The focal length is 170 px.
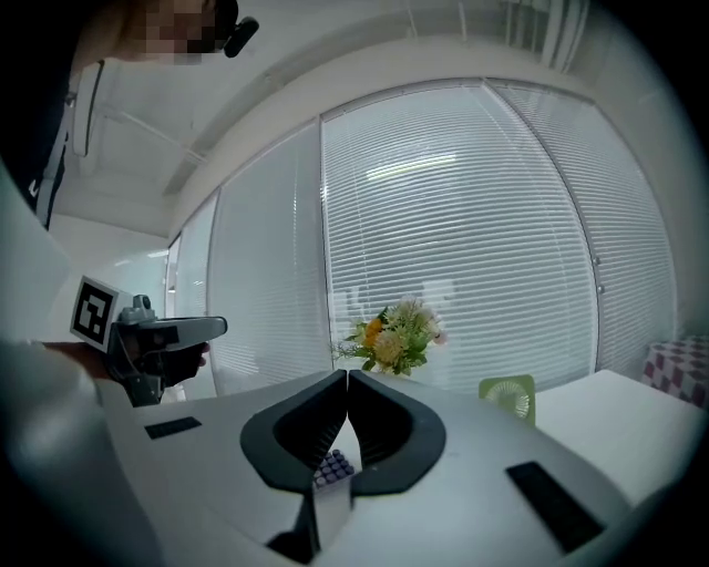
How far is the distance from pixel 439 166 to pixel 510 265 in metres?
0.44

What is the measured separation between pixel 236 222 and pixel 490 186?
4.348ft

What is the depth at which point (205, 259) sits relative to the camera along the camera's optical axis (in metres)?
1.02

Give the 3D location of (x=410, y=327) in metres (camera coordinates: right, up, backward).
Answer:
(0.111, -0.081, -0.316)

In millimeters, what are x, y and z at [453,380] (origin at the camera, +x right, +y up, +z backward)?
(322, -306, -455)

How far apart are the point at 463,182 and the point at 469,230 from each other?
0.19m

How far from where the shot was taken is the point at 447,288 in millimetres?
493

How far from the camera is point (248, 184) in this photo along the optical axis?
0.91 m

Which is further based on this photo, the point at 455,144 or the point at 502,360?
the point at 455,144

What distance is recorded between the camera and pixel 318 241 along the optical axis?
676 millimetres

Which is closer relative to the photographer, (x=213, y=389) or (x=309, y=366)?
(x=309, y=366)

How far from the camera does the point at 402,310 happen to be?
34.2 centimetres

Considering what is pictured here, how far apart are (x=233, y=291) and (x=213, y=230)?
1.981 ft

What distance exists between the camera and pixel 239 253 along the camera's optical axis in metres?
0.86

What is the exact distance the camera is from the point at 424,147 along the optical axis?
540 millimetres

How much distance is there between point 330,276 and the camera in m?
0.64

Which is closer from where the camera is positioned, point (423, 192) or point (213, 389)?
point (423, 192)
